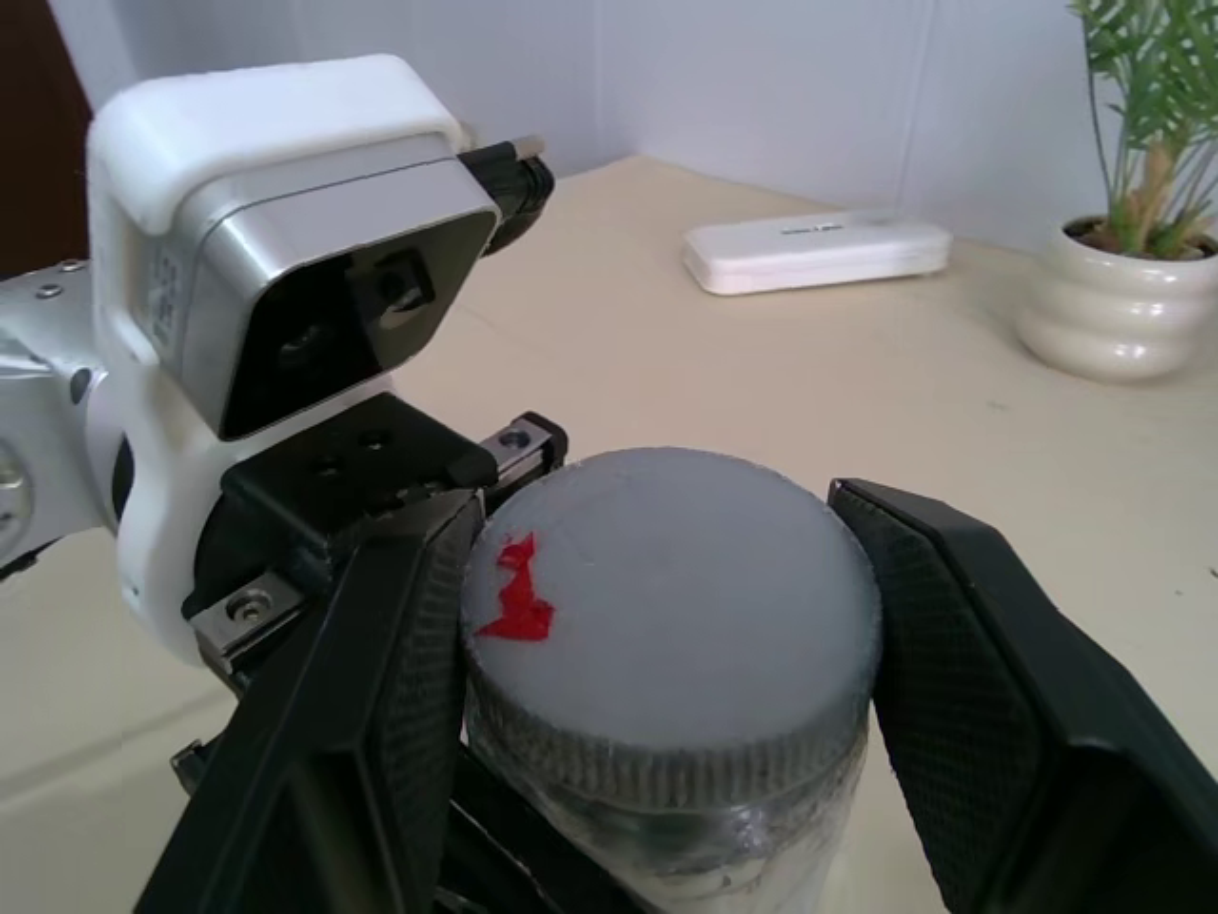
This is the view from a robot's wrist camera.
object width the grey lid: 1.8 inches
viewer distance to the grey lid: 3.3 inches
